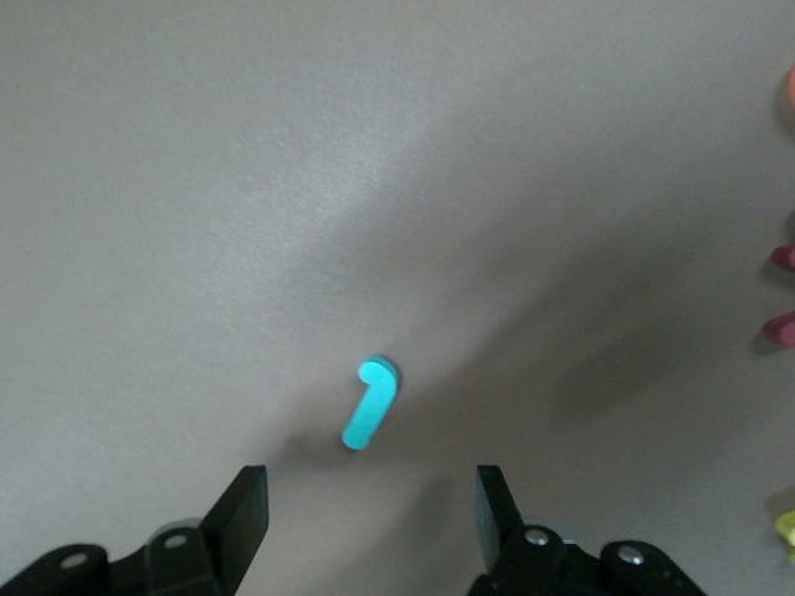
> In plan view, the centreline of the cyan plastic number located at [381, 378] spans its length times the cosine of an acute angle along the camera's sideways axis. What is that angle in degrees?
75
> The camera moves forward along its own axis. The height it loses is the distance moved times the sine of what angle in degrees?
81
